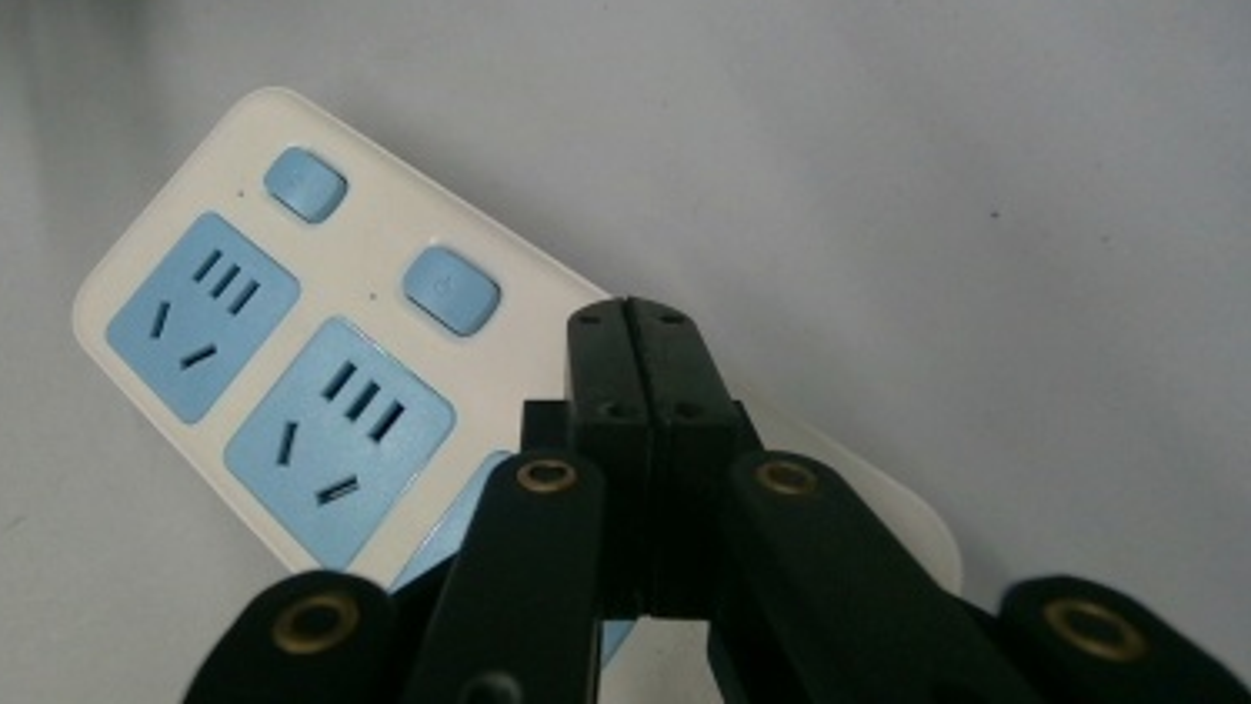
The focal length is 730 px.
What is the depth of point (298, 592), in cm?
5.6
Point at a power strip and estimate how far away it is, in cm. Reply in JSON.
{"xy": [321, 315], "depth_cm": 13.7}
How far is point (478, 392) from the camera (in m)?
0.124
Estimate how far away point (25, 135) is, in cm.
22.0
